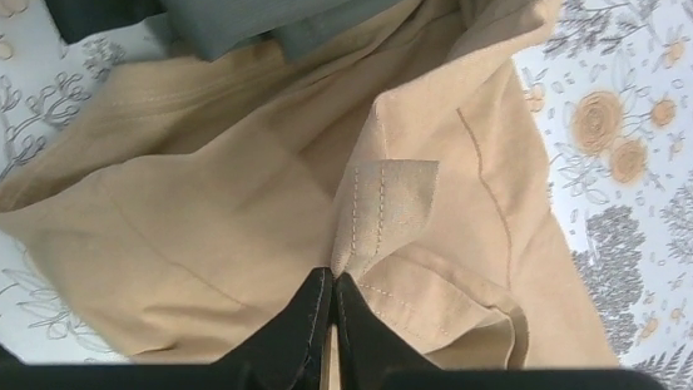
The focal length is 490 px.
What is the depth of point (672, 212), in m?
0.349
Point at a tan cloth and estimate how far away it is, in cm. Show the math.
Pixel: (321, 162)
Edge pixels: (1, 228), (547, 161)
Size in the image = √((547 - 1)² + (228 - 161)²) = 550 px
Actual size ≈ 26.6 cm
Depth = focal length × actual size / size in the image = 490 × 26.6 / 550 = 23.7 cm
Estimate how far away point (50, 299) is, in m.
0.229
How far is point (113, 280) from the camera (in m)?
0.219
